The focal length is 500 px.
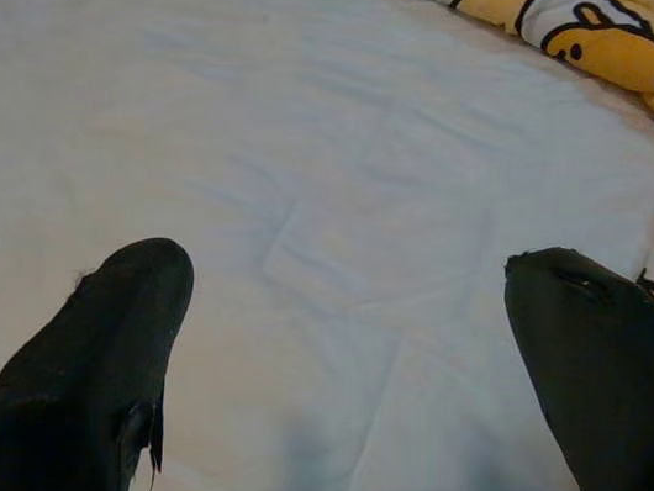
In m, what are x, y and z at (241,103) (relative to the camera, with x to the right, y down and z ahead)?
(-0.071, -0.117, 0.408)

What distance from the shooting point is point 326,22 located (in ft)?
1.538

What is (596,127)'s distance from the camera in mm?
366

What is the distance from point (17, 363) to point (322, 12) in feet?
1.587

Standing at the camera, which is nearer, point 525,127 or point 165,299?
point 165,299

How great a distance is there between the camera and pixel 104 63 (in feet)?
1.491

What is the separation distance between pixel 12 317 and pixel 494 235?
30.3 cm

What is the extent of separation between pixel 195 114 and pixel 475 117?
222mm

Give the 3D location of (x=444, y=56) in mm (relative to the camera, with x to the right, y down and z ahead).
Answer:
(100, -161, 426)

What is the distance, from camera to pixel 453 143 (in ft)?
1.202

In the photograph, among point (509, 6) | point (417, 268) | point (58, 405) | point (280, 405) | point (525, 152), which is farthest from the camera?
point (509, 6)

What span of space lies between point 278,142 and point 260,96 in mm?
58

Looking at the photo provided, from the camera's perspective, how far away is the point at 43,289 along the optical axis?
0.309 metres

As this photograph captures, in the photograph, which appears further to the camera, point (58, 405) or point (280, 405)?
point (280, 405)

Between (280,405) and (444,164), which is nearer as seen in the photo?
(280,405)

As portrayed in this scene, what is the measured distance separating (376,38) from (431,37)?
0.048 metres

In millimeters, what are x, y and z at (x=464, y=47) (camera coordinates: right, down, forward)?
(118, -170, 430)

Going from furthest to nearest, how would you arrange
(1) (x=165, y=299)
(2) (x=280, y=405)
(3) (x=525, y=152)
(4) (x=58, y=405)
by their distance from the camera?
1. (3) (x=525, y=152)
2. (2) (x=280, y=405)
3. (1) (x=165, y=299)
4. (4) (x=58, y=405)

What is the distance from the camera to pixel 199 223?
1.101 feet

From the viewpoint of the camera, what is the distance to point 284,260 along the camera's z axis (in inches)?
12.44

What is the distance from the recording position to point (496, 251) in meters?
0.315

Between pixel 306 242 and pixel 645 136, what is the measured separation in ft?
0.829

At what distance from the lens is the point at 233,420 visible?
0.261 meters
